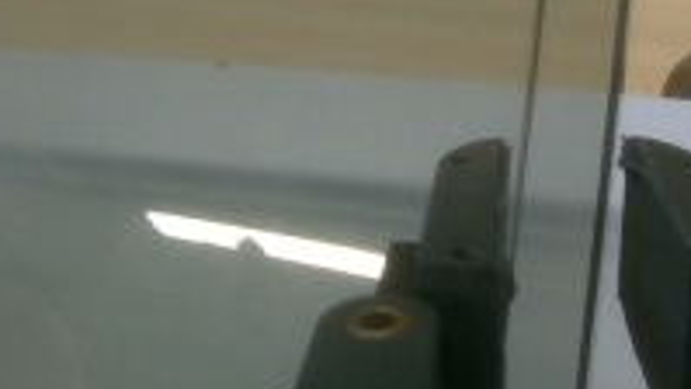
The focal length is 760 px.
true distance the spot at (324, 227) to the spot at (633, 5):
5 in.
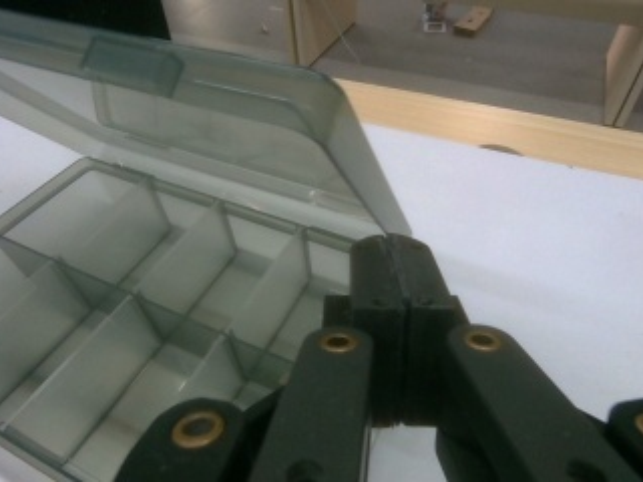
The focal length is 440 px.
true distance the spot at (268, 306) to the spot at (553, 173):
8 in.
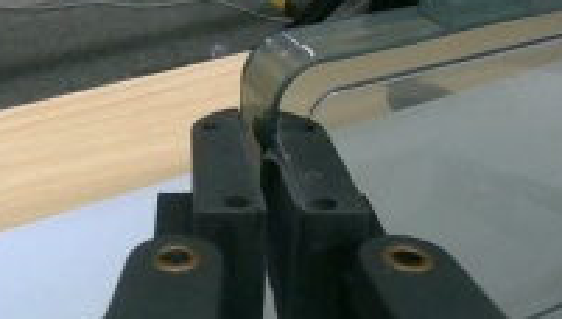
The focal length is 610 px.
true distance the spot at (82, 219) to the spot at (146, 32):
50 in.
